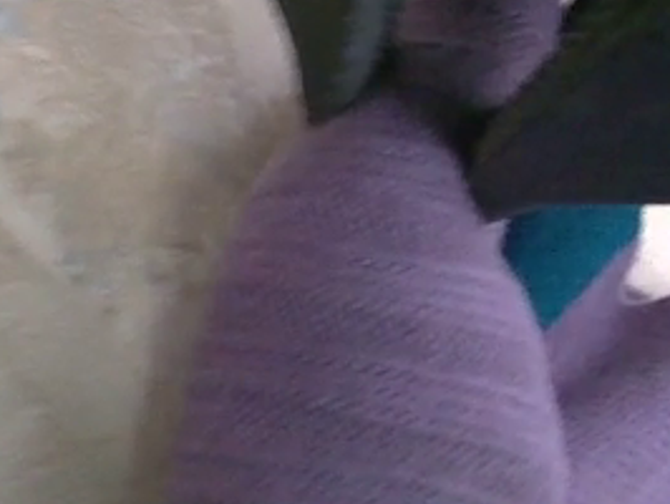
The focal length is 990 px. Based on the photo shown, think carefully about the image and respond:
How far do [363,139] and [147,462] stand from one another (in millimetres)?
46

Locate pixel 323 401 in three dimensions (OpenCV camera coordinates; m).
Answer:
(-0.001, 0.015, 0.098)

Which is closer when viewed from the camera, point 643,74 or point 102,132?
point 643,74

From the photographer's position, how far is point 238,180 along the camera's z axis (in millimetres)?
135

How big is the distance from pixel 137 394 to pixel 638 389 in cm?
6.9

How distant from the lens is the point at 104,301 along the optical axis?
0.117 meters

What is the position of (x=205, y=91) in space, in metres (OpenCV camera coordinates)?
(-0.018, -0.022, 0.136)

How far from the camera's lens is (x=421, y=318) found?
99mm

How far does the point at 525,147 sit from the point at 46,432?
0.199 ft

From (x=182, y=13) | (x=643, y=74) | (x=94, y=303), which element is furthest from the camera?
(x=182, y=13)

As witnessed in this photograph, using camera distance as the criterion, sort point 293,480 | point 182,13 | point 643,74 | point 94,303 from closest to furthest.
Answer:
point 643,74
point 293,480
point 94,303
point 182,13

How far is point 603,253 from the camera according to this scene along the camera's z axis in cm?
14.5

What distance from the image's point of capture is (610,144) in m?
0.076

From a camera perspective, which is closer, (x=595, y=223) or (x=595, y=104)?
(x=595, y=104)

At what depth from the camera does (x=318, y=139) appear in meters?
0.107

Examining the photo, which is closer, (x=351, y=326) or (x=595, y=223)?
(x=351, y=326)

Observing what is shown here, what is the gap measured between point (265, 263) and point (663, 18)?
0.182 feet

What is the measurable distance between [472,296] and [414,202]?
11 mm

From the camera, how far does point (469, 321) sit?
100mm

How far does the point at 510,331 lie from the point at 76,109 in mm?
59

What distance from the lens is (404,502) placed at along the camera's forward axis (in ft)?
0.311

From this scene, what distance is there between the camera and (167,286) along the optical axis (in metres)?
0.124

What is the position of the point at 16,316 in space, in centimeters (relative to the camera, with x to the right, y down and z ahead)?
(-3.6, 0.7, 10.9)
